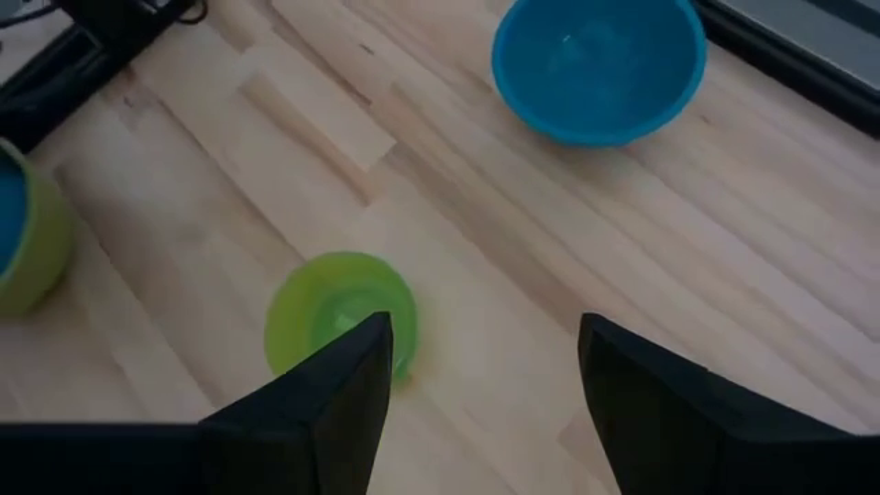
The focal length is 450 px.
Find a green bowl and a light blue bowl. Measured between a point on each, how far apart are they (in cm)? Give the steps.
Green bowl: pixel (347, 286), depth ≈ 38.3 cm
Light blue bowl: pixel (597, 59), depth ≈ 38.6 cm
Difference across the image ≈ 29.2 cm
Depth difference = 38.6 - 38.3 = 0.3 cm
Straight-line distance = sqrt(difference across the image^2 + depth difference^2) = sqrt(29.2^2 + 0.3^2) = 29.2 cm
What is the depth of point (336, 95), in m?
0.44
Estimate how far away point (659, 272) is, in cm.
34.7
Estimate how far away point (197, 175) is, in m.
0.44
